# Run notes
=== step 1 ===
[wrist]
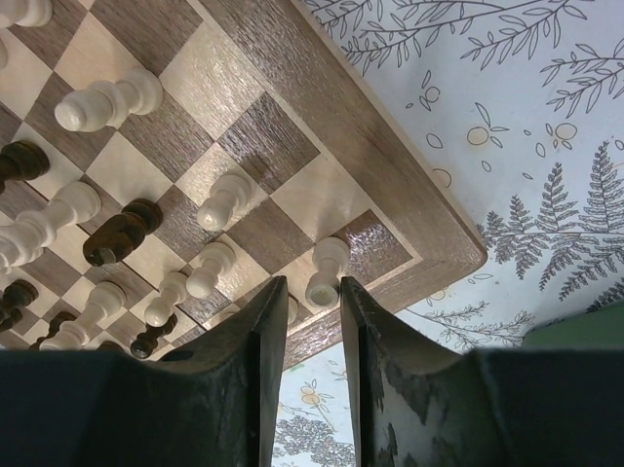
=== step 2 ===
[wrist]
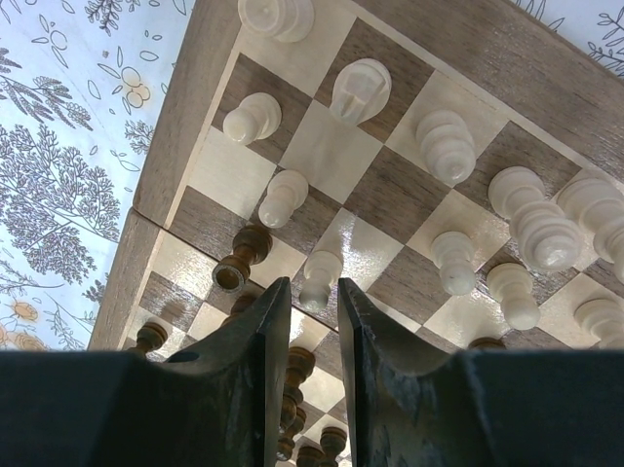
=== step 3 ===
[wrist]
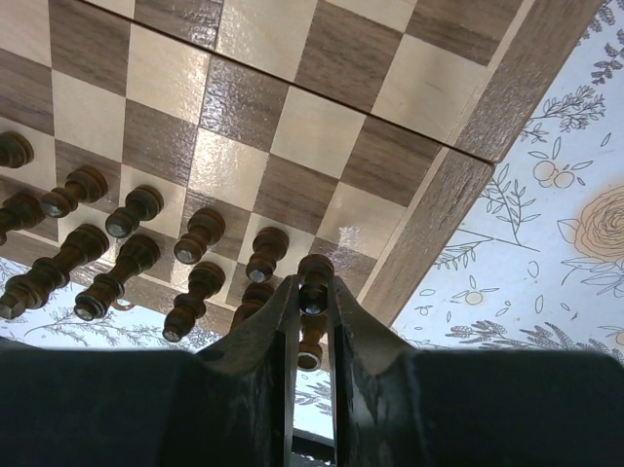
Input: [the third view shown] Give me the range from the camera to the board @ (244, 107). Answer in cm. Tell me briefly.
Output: About 14.8 cm from the camera.
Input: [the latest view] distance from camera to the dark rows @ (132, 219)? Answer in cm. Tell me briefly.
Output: Somewhere near 15.7 cm.
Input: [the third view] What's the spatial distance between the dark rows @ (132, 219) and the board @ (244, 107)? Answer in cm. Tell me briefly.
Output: I'd say 6.5 cm.
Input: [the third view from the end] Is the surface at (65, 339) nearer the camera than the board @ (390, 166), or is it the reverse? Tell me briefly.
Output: Looks like the board @ (390, 166).
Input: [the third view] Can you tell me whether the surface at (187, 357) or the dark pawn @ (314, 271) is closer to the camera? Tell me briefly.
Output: The surface at (187, 357), by the look of it.
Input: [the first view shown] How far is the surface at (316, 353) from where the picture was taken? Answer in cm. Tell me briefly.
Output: The surface at (316, 353) sits about 20.9 cm away.
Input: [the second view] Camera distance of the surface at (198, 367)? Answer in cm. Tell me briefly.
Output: Its depth is about 6.4 cm.
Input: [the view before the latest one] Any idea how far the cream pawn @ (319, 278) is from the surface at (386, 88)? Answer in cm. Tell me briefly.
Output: It comes to 7.6 cm.
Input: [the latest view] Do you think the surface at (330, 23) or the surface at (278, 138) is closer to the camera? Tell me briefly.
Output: The surface at (330, 23), I think.
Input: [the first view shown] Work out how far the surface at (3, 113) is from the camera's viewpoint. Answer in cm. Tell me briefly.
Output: I'd estimate 16.1 cm.
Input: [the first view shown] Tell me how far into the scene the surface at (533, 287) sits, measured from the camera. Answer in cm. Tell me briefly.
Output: Depth: 19.5 cm.
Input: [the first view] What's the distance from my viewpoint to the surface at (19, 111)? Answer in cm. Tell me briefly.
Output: The depth is 15.9 cm.
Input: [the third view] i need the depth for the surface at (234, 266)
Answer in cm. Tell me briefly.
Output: 19.0 cm or so.
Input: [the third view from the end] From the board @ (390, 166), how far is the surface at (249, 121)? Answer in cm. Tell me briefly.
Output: approx 5.7 cm
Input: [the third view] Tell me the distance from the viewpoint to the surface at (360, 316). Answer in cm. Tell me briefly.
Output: Somewhere near 10.1 cm.
